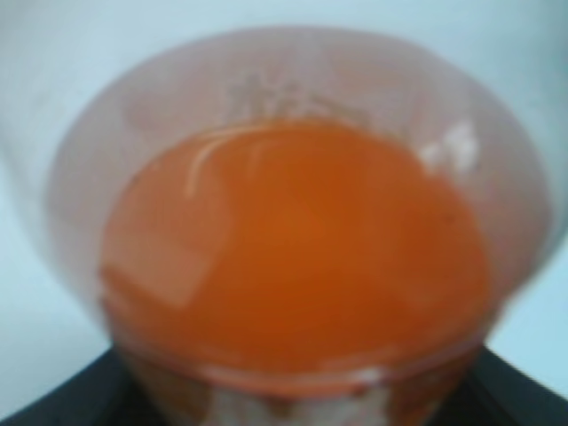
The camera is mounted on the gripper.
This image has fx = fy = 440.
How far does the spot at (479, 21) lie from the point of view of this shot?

399 millimetres.

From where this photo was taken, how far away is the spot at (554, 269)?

228 millimetres.

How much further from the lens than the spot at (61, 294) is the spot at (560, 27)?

174 millimetres.

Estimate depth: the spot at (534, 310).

213 millimetres.

